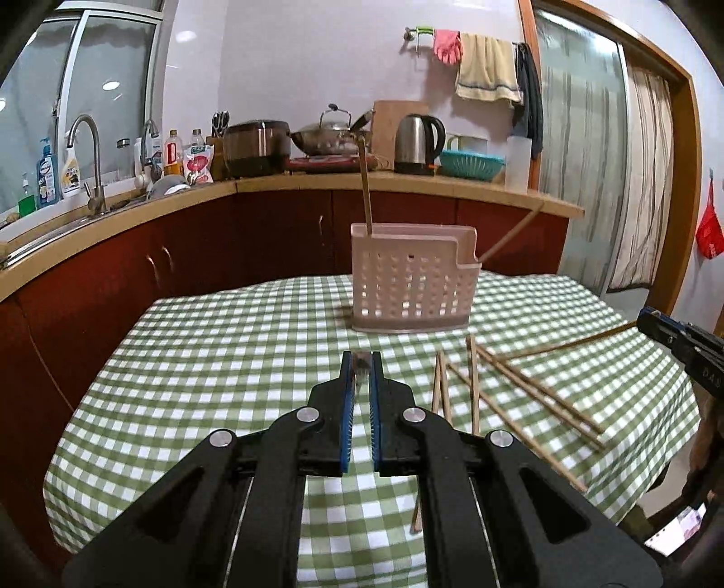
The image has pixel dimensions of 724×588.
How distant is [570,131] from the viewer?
1.081 metres

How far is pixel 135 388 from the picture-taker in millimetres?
262

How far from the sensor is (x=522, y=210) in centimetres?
68.1

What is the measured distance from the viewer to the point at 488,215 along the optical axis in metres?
0.718

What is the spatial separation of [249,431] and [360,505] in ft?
0.429

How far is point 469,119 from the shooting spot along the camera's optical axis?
3.419 feet

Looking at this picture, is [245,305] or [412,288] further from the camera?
[245,305]

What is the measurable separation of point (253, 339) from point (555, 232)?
2.749ft

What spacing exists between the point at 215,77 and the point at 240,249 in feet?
3.991

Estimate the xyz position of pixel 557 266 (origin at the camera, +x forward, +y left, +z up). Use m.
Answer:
(0.728, -0.618, 0.082)

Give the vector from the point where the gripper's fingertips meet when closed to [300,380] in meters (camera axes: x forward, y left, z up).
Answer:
(0.183, 0.073, -0.069)

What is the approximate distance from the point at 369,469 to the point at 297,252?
784 mm

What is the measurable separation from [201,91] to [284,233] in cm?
114.7

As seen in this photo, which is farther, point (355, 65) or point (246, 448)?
point (355, 65)

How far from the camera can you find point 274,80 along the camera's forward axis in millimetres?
1122

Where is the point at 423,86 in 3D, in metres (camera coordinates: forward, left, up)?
(1.017, -0.286, 0.959)

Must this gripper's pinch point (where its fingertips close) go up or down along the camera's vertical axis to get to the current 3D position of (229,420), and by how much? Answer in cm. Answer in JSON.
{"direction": "down", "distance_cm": 10.0}

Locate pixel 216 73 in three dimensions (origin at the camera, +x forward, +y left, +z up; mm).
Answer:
(1104, 874, 1312)

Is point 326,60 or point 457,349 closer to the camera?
point 457,349

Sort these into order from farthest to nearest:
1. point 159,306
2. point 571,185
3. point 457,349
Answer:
1. point 571,185
2. point 159,306
3. point 457,349

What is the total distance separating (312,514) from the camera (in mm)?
169

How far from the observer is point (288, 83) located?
1123 mm

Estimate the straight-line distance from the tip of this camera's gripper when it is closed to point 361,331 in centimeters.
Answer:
27.5

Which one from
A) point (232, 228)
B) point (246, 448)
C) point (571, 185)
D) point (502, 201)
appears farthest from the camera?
point (571, 185)

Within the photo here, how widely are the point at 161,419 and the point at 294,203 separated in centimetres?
73.5

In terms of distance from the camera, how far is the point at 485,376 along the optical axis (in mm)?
315

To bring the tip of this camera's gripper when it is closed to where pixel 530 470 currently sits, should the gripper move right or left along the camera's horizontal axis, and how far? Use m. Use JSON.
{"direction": "right", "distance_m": 0.041}
